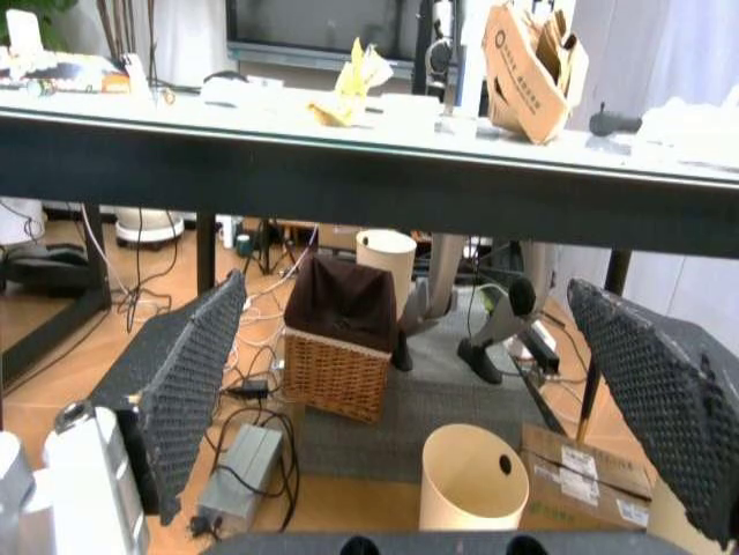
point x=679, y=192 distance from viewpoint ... 265mm
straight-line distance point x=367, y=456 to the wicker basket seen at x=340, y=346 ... 261mm
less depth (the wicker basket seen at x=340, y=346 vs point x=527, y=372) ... The wicker basket seen at x=340, y=346
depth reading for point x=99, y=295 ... 1696mm
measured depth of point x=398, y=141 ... 265mm
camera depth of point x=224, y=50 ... 2475mm
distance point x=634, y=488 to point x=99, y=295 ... 2051mm
